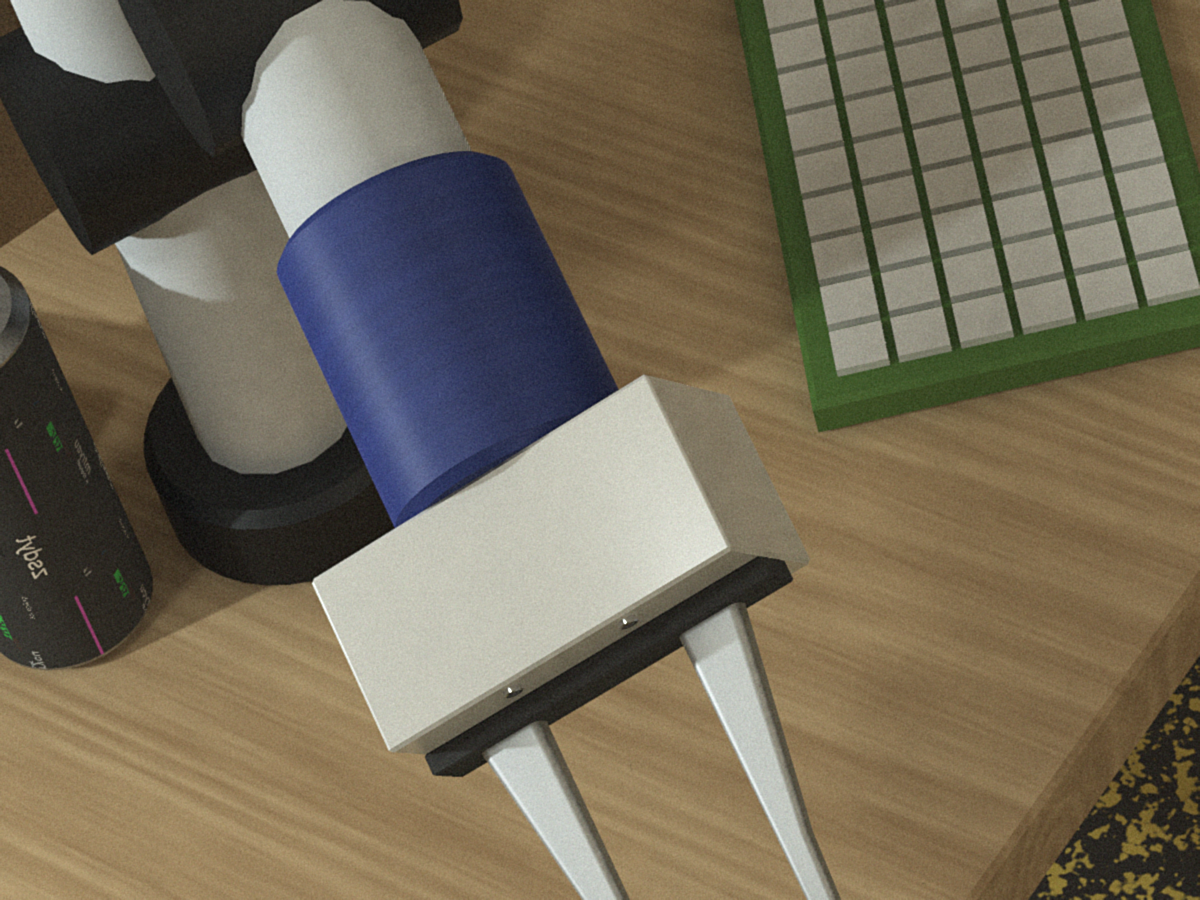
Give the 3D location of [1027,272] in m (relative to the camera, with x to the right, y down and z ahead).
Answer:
(0.129, -0.054, 1.396)

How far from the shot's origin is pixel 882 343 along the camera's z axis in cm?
139.0

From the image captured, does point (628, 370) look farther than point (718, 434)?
Yes

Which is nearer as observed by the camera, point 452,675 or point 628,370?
point 452,675

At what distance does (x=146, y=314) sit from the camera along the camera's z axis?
1.354 metres

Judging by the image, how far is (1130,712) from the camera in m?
1.319

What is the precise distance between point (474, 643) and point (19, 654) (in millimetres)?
323

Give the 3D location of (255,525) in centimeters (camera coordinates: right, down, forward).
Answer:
(-10.2, 2.2, 137.5)

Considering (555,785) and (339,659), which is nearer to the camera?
(555,785)

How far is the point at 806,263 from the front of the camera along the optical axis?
1.422 meters

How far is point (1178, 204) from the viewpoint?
4.611ft

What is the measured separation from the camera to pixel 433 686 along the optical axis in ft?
3.627

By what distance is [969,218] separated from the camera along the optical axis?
1416 millimetres

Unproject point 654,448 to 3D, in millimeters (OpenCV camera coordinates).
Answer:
(13, 0, 1086)

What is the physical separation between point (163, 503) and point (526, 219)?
29.9cm

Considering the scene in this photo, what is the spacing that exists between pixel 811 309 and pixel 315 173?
310 millimetres

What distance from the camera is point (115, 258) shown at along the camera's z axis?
4.947ft

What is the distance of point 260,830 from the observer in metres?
1.341

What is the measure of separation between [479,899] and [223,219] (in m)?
0.205

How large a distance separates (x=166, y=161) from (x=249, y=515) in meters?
0.143

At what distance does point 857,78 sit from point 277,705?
10.99 inches
